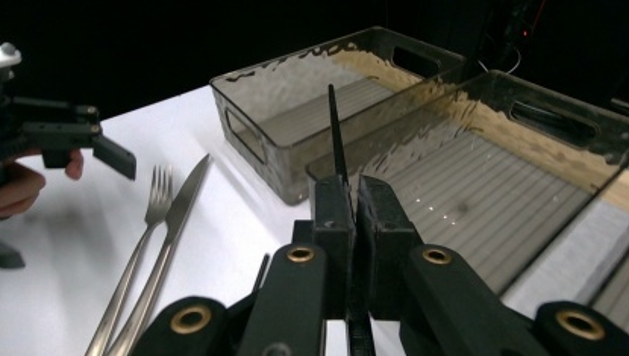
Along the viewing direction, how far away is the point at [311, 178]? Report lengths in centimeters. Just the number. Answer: 24.6
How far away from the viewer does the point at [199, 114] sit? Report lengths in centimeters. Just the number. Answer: 45.5
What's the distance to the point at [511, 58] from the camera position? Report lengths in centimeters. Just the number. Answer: 142.1
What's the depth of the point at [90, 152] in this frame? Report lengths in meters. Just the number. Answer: 0.405
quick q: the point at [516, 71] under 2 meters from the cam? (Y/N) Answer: Y
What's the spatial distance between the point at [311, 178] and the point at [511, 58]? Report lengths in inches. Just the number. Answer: 61.0
